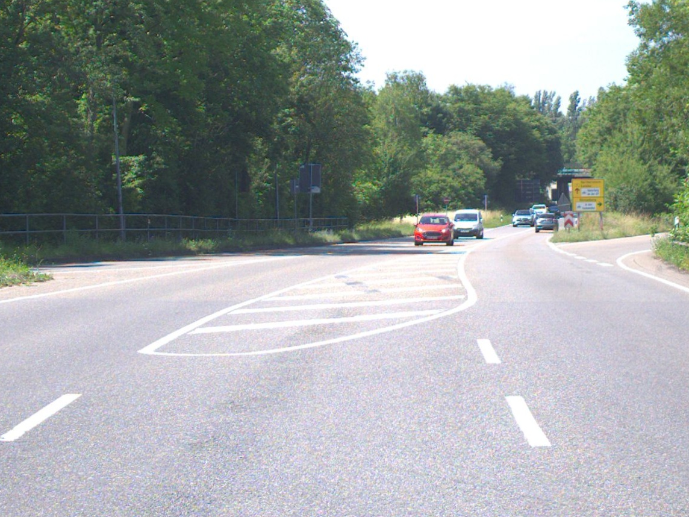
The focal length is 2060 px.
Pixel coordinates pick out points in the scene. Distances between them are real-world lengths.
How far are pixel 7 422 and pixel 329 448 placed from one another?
2394mm

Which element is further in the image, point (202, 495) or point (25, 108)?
point (25, 108)

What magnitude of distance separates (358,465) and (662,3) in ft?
179

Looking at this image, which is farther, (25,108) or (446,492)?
(25,108)

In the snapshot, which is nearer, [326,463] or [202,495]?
[202,495]

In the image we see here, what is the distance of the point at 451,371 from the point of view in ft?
57.1

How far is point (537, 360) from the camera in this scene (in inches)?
732

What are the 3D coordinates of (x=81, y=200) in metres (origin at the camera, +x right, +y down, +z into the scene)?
(-8.28, -1.80, 64.92)

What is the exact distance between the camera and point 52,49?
210 feet

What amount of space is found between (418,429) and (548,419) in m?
1.09

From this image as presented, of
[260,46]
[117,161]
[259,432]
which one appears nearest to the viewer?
[259,432]

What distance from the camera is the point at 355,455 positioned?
11.8 meters

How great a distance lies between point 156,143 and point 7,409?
6314 centimetres

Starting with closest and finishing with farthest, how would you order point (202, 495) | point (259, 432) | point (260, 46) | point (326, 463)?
point (202, 495), point (326, 463), point (259, 432), point (260, 46)

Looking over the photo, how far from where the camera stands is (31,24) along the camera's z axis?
65025 mm

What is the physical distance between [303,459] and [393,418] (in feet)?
7.28

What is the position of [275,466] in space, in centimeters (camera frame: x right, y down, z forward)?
(-38, 113, 1140)

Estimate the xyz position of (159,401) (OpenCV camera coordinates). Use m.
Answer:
(-1.32, 1.01, 14.76)

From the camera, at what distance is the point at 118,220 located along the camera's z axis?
6768 centimetres

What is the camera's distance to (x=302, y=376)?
55.6ft

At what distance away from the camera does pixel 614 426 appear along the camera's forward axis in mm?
13330

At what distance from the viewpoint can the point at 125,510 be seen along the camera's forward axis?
9.72m

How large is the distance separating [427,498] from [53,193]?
5369 cm
